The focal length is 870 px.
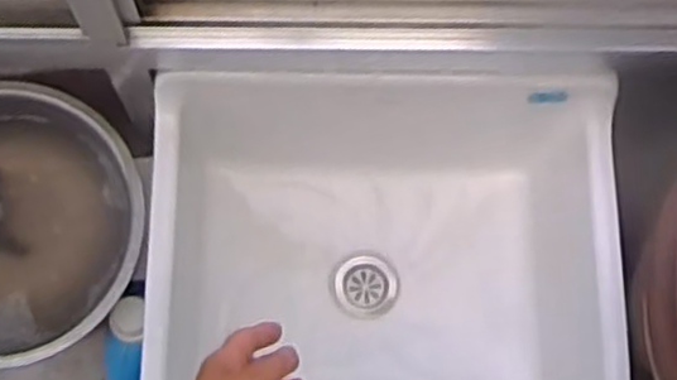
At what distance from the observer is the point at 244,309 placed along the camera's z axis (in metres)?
1.130

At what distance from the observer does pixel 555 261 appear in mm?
1121

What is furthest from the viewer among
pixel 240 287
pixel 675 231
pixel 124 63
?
pixel 240 287

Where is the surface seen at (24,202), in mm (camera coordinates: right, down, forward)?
(-367, 15, 1003)

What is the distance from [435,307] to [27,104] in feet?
1.921

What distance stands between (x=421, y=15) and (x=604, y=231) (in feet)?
1.041

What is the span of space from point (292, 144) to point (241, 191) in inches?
3.50

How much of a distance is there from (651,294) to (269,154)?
484 millimetres

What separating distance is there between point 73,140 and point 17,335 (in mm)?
245

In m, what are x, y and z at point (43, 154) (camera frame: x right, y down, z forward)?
(-0.372, -0.045, 1.086)

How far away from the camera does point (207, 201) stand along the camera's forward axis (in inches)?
43.03

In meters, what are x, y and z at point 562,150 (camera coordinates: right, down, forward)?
(0.280, -0.048, 1.113)

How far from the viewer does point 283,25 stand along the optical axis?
0.893 meters

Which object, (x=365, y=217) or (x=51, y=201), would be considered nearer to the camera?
(x=51, y=201)

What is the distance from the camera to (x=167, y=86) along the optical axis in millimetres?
945

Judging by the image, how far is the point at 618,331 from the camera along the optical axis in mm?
957

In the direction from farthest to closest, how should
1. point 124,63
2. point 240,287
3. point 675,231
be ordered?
point 240,287, point 124,63, point 675,231

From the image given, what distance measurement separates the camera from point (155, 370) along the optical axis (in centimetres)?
90.0

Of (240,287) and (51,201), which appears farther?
(240,287)

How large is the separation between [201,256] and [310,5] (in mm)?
378

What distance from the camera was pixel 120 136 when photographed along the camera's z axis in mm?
1010

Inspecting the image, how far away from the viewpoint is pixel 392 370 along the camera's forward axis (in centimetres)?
113.8
